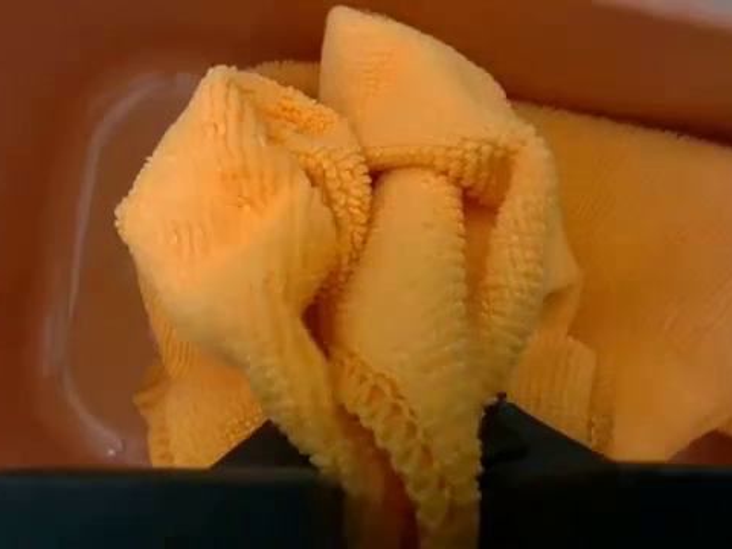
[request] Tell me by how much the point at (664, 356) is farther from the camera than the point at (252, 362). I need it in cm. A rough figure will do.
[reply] 6 cm
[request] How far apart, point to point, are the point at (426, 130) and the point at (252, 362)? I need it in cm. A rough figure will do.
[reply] 5 cm
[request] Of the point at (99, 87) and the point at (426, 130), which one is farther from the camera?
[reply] the point at (99, 87)
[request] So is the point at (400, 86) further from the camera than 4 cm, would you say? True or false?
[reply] true
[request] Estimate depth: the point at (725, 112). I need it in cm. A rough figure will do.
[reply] 12 cm
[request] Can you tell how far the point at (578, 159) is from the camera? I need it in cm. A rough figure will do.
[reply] 13 cm
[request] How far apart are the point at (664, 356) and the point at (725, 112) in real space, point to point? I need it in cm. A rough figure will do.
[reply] 6 cm
